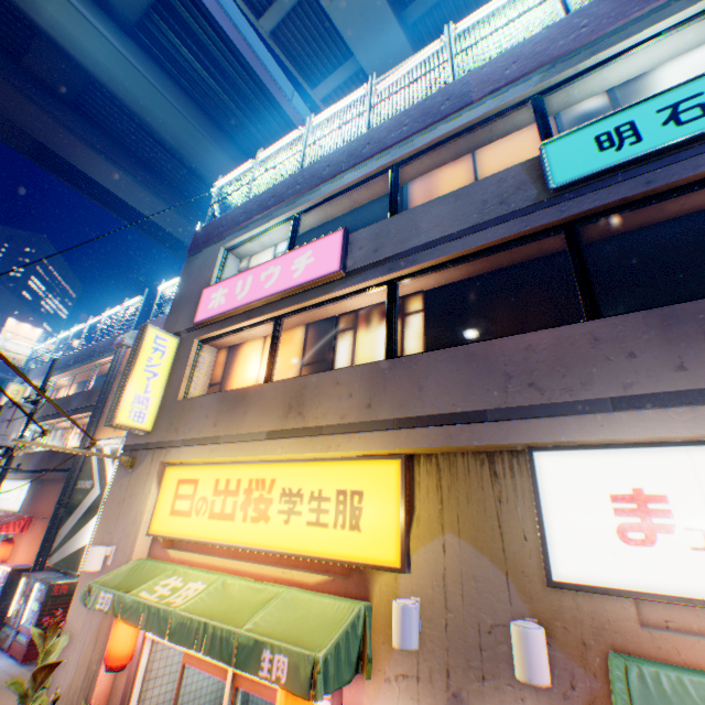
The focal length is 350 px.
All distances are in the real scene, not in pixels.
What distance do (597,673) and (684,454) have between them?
215 centimetres

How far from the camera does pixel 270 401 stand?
257 inches

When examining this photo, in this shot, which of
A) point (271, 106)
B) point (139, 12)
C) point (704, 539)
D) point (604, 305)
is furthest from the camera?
point (271, 106)

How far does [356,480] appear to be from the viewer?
16.7 ft

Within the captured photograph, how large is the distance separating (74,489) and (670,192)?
19.8 metres

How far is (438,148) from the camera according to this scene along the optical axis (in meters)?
7.06

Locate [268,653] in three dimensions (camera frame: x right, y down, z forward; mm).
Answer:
(-926, 3312, 3875)

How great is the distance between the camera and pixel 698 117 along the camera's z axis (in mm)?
4297

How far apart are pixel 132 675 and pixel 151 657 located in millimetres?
425

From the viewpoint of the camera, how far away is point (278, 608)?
4.54 meters

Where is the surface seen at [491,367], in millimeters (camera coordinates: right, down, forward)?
(1794, 191, 4539)

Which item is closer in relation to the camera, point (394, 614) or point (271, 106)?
point (394, 614)

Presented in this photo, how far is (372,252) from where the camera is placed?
6629 mm

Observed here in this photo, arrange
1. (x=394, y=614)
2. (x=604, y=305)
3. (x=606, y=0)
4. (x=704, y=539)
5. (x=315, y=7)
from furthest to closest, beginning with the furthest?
(x=315, y=7), (x=606, y=0), (x=604, y=305), (x=394, y=614), (x=704, y=539)

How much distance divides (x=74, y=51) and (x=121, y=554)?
910 inches

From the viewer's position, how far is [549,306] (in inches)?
201

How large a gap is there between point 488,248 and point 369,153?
13.8ft

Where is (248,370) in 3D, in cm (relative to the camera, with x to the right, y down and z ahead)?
(-244, 43, 827)

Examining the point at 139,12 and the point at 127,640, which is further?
the point at 139,12

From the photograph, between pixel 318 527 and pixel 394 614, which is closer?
pixel 394 614

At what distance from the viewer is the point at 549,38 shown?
6.31 m

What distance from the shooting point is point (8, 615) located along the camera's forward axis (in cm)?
1199

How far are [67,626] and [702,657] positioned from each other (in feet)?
33.2
